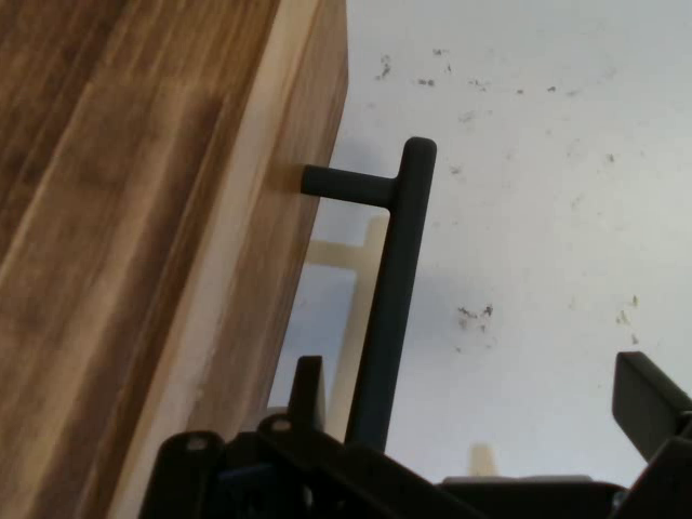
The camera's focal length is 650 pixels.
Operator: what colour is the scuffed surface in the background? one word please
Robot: white
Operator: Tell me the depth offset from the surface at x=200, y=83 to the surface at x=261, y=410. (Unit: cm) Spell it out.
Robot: Six centimetres
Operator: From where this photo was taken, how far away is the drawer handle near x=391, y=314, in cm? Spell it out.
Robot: Twenty-five centimetres
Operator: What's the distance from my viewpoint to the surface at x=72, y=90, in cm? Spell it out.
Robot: Twenty-two centimetres
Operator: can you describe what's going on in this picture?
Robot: a black bar-shaped handle sticks out from the side of a brown wooden piece on the left, above a pale, scuffed surface. the dark jaws of a gripper poke in from the bottom, one on either side of the view. the handle casts a tan-looking shadow shape beneath it.
